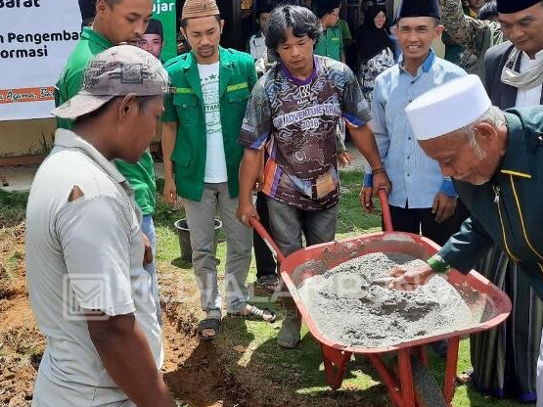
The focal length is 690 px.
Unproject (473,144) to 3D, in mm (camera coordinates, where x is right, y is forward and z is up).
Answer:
(689, 2357, 203)

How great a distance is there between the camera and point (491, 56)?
3.56 metres

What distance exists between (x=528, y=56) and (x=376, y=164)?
107 centimetres

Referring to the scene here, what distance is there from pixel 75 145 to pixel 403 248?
227 centimetres

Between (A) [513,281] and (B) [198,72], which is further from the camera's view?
(B) [198,72]

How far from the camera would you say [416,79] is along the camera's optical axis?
12.7 feet

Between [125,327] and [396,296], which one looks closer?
[125,327]

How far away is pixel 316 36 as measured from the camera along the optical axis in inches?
152

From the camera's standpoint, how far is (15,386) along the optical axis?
3.78 meters

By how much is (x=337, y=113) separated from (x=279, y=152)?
41 cm

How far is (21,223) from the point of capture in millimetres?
6546

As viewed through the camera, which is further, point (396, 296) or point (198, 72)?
point (198, 72)

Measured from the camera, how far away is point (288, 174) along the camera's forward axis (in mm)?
4078

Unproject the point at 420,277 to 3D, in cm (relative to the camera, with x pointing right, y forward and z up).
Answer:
(67, 311, -33)

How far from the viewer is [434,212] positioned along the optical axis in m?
3.94

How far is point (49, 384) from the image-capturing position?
1.99 m

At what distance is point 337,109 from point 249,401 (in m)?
1.74

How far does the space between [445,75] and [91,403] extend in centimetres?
276

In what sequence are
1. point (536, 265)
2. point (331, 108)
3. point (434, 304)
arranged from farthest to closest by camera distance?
point (331, 108) → point (434, 304) → point (536, 265)

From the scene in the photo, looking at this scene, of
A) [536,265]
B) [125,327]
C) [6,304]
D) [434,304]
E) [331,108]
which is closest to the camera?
[125,327]

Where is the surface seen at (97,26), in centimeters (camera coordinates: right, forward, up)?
(-83, 322, 84)

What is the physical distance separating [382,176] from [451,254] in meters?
1.14

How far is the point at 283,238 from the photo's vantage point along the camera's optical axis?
4217mm
